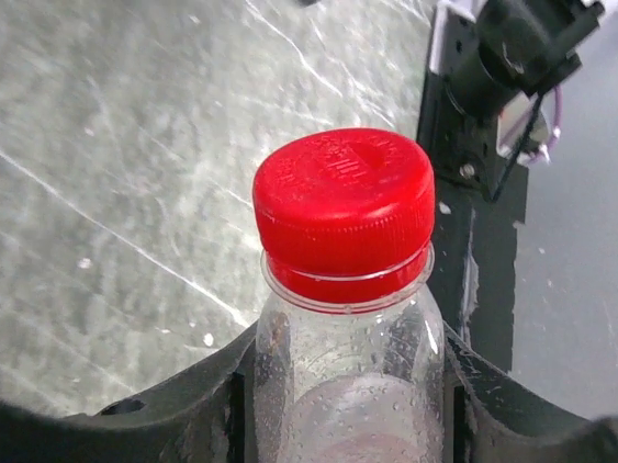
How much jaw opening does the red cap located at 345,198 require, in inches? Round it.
1 inch
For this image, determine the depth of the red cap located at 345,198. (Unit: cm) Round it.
7 centimeters
